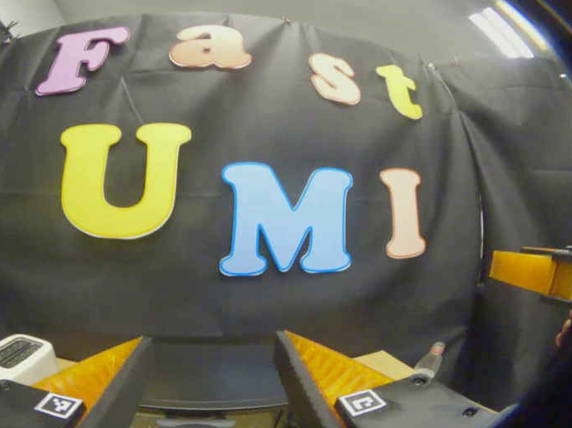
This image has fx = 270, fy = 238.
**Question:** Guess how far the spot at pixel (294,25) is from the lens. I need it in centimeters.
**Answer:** 78.5

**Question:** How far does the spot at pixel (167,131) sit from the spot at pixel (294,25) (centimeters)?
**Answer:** 72.2

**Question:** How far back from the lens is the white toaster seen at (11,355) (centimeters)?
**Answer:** 23.4

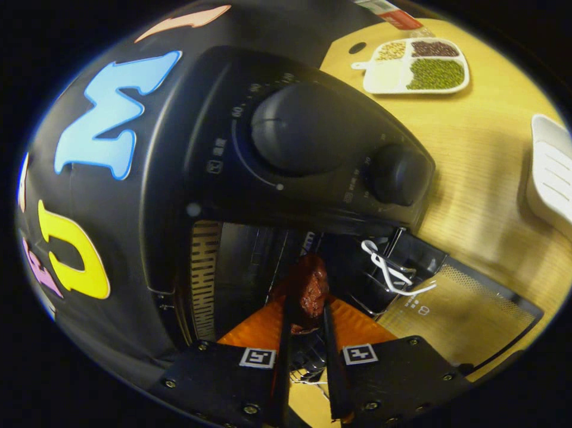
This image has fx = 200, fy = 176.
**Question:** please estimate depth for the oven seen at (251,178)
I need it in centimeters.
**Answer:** 6.5

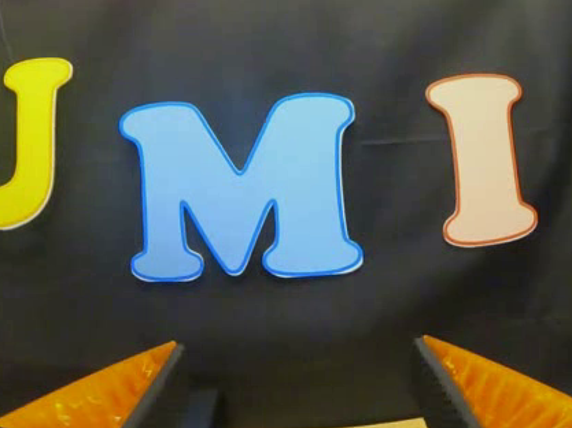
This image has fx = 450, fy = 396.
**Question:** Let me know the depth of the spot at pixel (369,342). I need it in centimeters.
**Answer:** 64.0

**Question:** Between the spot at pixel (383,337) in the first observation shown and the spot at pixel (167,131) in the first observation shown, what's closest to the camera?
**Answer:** spot at pixel (167,131) in the first observation shown

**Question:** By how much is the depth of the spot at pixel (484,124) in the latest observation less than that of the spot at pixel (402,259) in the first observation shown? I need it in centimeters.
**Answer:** 17.2

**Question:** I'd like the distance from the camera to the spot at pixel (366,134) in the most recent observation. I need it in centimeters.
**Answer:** 62.3

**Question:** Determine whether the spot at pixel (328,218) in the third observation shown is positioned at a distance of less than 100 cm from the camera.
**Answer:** Yes.

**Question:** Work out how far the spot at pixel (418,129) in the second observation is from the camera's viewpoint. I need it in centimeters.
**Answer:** 13.5

